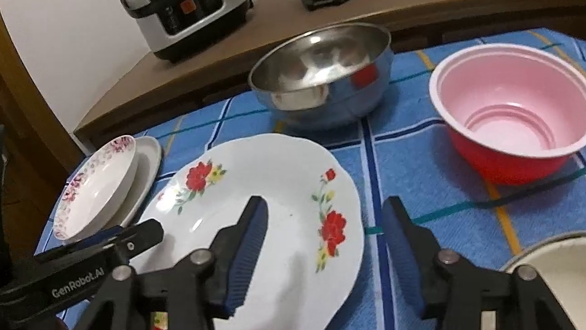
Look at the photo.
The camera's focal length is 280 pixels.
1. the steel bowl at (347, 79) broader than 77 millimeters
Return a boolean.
true
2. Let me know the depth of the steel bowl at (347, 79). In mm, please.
187
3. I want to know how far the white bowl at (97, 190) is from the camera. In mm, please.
290
